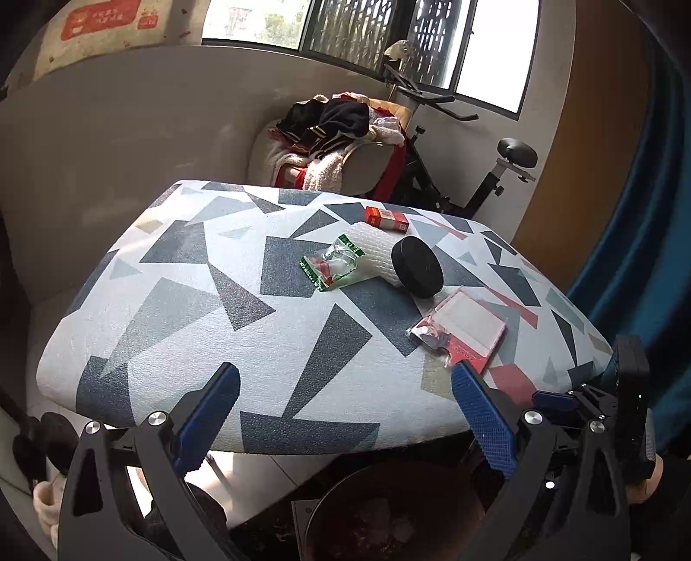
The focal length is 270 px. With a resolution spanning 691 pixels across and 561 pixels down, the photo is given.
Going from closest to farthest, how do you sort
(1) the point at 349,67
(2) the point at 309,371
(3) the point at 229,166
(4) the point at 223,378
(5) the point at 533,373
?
(4) the point at 223,378 → (2) the point at 309,371 → (5) the point at 533,373 → (3) the point at 229,166 → (1) the point at 349,67

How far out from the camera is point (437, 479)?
314mm

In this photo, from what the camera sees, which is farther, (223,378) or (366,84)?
(366,84)

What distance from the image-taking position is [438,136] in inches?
53.32

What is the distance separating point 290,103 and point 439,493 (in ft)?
5.095

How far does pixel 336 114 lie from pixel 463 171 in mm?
838

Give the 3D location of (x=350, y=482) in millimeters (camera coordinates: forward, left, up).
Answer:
(293, -9, -268)

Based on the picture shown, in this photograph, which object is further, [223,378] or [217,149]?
[217,149]

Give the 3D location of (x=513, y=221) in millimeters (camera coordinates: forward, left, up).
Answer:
(1178, -902, 349)

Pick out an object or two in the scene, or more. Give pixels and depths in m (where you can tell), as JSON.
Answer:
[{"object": "blue curtain", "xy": [639, 259]}, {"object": "black cap", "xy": [417, 266], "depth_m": 0.351}, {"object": "exercise bike", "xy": [491, 177], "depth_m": 1.017}, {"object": "small red box", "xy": [385, 218], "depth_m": 0.528}, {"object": "green-edged clear wrapper", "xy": [331, 268]}, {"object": "patterned table", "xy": [182, 328], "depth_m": 0.241}]

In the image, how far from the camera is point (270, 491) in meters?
0.486

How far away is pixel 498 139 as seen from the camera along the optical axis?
3.626ft

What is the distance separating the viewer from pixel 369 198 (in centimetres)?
118.5

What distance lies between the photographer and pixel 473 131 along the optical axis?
118.8 cm

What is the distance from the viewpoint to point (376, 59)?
133.6 centimetres

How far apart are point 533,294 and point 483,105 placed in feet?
4.636

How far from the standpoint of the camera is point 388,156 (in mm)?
1028

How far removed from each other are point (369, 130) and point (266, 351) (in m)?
0.967
